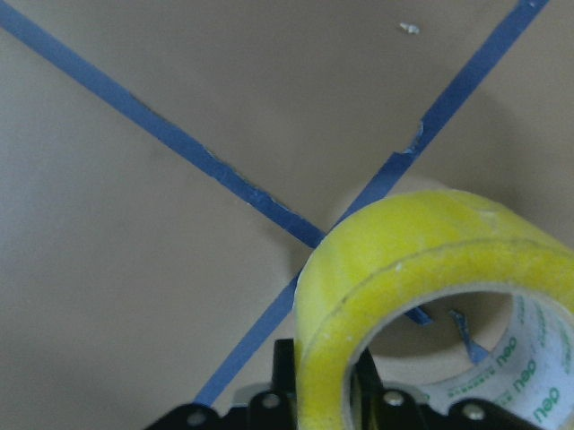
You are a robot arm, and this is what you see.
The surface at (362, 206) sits 7.6 inches from the camera.
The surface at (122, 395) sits 9.2 inches from the camera.
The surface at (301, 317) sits 6.0 inches from the camera.
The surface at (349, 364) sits 5.2 inches from the camera.
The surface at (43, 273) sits 8.4 inches from the camera.
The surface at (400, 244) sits 5.0 inches from the camera.
